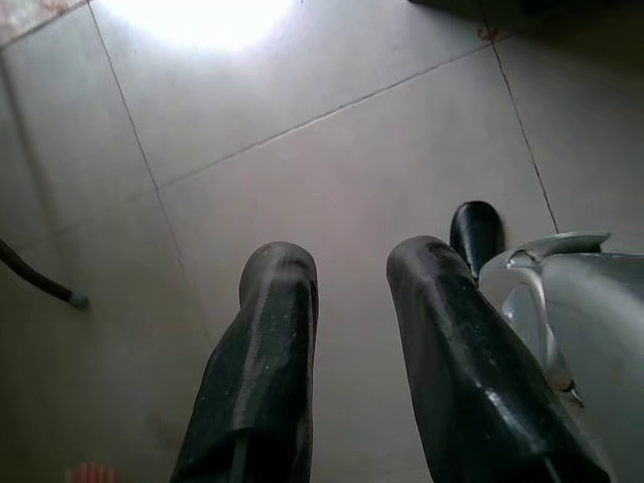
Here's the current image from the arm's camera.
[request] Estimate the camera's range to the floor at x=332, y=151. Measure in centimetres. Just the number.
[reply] 61
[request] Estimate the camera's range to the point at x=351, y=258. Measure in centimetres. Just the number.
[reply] 62
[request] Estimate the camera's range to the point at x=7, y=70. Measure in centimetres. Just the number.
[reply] 72
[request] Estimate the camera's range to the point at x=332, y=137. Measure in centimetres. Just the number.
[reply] 61
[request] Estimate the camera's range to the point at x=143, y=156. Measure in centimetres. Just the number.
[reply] 69
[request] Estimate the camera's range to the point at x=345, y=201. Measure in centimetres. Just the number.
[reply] 62
